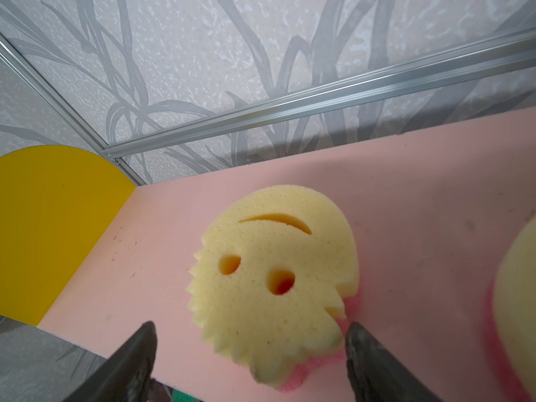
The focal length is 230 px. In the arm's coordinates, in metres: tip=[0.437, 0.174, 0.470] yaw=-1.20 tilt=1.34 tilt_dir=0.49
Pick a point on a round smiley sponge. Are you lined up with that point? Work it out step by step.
Round smiley sponge: pixel (276, 264)
Where the gripper would land if lowered straight down: (247, 334)
Gap right in the picture ≈ 0.016 m
Gap up in the picture ≈ 0.027 m
Picture right, in the arm's axes = (cos(yaw), sin(yaw)) = (cos(-1.20), sin(-1.20)) = (0.362, -0.932)
Picture up, in the arm's axes = (-sin(yaw), cos(yaw)) = (0.932, 0.362)
Move = gap right · picture right + gap up · picture up = 0.016 · (0.362, -0.932) + 0.027 · (0.932, 0.362) = (0.031, -0.005) m
Goal = tip + move = (0.437, 0.174) + (0.031, -0.005) = (0.468, 0.169) m
Length of the move = √(0.031² + (-0.005)²) = 0.031 m
Lined up (within 0.02 m)? 0.031 ≥ 0.02, so no
